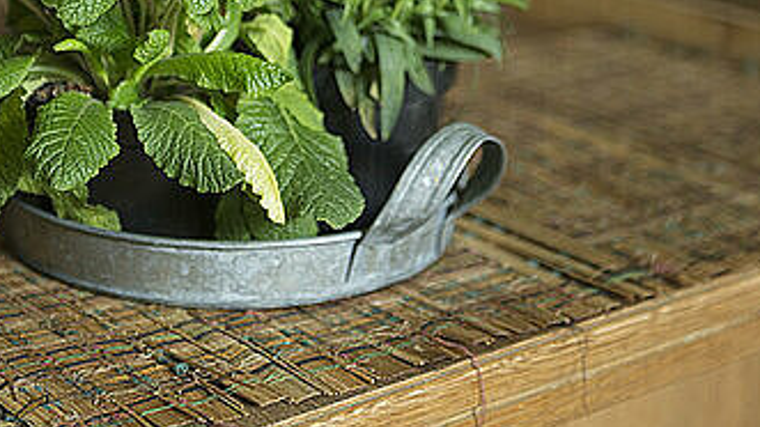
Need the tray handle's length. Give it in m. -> 0.10 m
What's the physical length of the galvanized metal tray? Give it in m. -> 0.26 m
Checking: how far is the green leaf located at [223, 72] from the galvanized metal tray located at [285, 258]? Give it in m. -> 0.11 m
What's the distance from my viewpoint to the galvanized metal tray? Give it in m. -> 1.44 m
